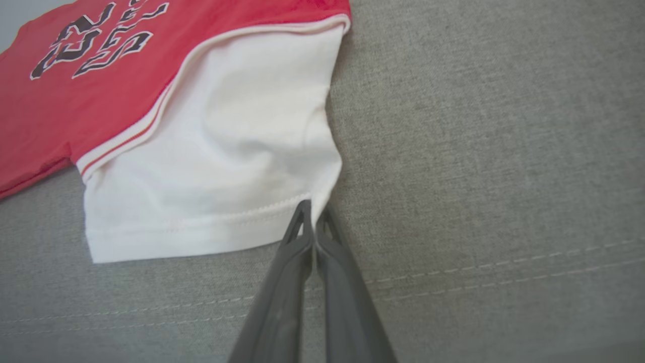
i need the depth for the surface at (206, 180)
~10.5 cm
how far away is the surface at (376, 25) from the surface at (540, 116)
~7.9 cm
Quick one: depth of the surface at (443, 253)?
~8.8 cm
Checking: how far is the surface at (198, 290) from my camera right now?
~10.2 cm
